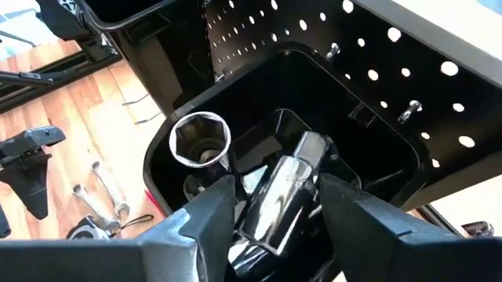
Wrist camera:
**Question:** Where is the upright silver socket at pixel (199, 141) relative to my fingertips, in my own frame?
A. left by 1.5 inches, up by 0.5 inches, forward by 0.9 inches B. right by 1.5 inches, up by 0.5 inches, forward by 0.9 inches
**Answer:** A

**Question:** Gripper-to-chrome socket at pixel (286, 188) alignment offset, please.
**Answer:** right by 0.1 inches, down by 0.2 inches

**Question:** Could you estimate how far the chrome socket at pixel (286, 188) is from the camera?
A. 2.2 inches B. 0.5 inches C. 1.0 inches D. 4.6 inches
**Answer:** D

